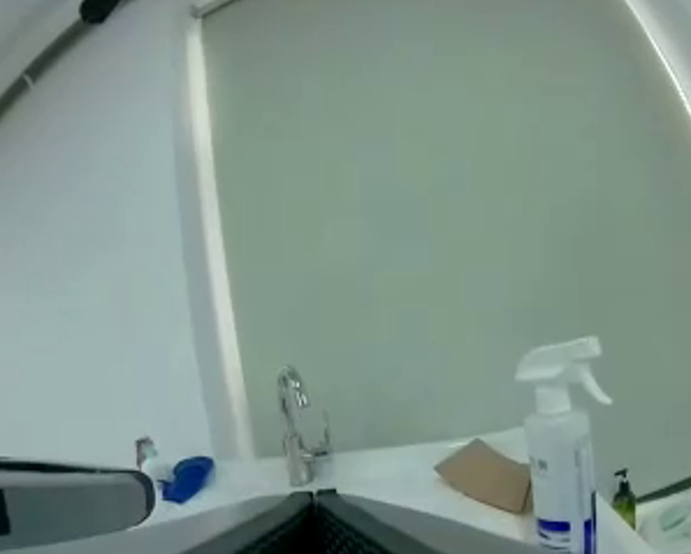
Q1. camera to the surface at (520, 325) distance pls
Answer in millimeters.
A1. I'd say 843mm.

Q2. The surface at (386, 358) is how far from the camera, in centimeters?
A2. Roughly 89.9cm.

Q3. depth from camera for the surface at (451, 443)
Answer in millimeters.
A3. It's about 649mm away.

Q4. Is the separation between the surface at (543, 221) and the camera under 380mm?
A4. Nope.

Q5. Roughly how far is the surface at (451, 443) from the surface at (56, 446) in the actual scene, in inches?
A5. That's roughly 51.0in.

